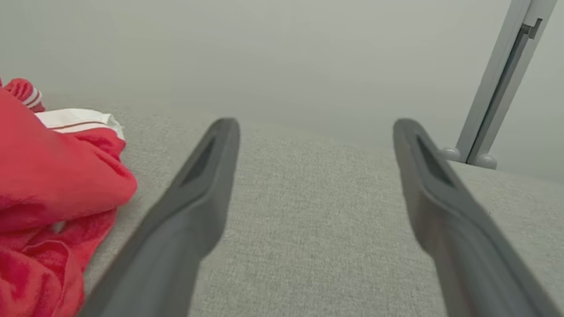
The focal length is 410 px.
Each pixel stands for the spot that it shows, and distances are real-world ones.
The estimated distance from pixel (458, 142) to pixel (326, 127) is 24.6 centimetres.
The depth of pixel (384, 192) is 37.4 centimetres.
The z-distance from the camera to pixel (338, 240) is 31.1 centimetres.
